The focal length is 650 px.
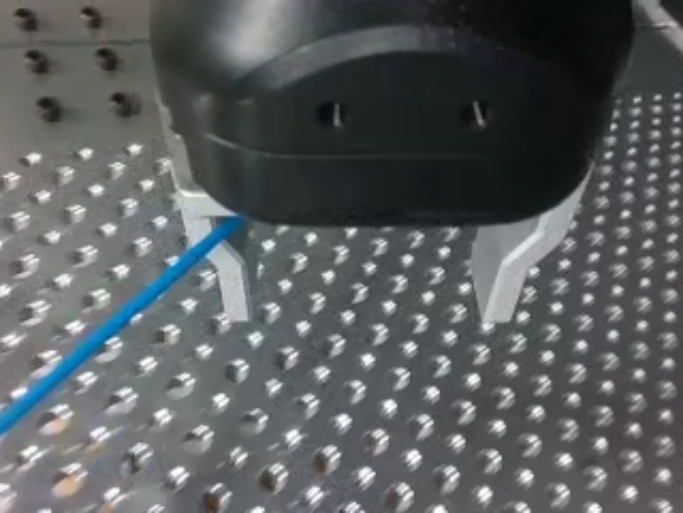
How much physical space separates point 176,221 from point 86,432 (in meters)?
0.09

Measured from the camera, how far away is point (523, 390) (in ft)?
0.87

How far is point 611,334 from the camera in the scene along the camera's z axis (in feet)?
0.99

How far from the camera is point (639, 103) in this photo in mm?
424

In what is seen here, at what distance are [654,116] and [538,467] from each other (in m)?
0.27

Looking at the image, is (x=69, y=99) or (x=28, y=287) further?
(x=69, y=99)

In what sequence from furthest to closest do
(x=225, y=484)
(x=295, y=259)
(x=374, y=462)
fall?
(x=295, y=259), (x=374, y=462), (x=225, y=484)

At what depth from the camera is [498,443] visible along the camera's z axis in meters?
0.25

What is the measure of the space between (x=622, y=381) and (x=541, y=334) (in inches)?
1.56

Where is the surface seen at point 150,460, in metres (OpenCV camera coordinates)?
(-0.061, 0.065, 0.203)

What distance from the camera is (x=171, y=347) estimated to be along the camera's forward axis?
228 millimetres

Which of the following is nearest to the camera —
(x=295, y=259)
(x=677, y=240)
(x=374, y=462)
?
(x=374, y=462)

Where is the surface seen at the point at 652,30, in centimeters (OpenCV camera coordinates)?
(22.7, -16.4, 48.9)

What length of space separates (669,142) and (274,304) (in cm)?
28.8

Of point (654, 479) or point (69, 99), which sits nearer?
point (654, 479)

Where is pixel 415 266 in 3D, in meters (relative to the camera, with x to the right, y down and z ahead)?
(0.032, 0.004, 0.286)

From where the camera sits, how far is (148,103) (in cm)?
29.5

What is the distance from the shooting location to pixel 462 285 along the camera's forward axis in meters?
0.29

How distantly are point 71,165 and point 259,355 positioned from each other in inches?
4.37

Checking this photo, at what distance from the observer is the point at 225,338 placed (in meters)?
0.24

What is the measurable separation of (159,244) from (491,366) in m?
0.14

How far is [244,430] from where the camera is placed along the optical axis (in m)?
0.22

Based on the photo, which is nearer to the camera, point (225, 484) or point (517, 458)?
point (225, 484)
